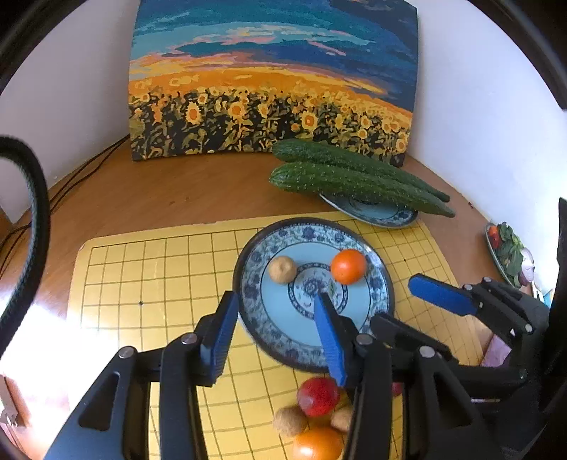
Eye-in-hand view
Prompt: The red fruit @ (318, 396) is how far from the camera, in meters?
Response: 0.115 m.

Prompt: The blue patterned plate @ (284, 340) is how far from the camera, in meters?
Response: 0.157 m.

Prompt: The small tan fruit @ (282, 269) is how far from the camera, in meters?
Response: 0.174 m.

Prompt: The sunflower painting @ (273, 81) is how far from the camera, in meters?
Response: 0.252 m.

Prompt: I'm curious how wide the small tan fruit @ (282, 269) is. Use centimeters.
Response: 2.4 cm.

